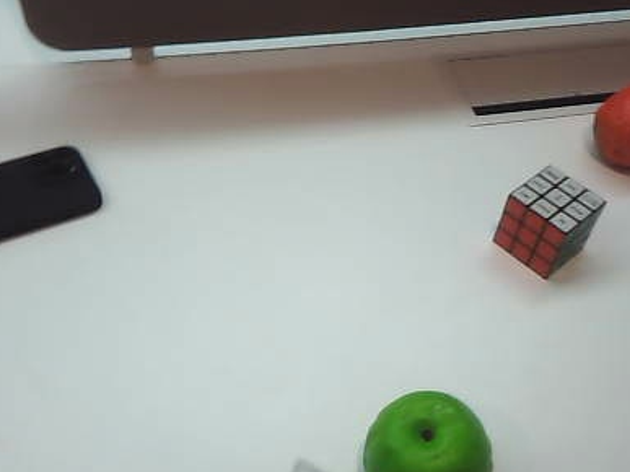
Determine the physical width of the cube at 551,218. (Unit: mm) about 76mm
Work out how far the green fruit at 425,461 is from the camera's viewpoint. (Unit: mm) about 432mm
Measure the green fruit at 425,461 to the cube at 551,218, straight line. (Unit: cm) about 24.0cm
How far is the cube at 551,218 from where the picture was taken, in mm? about 580mm
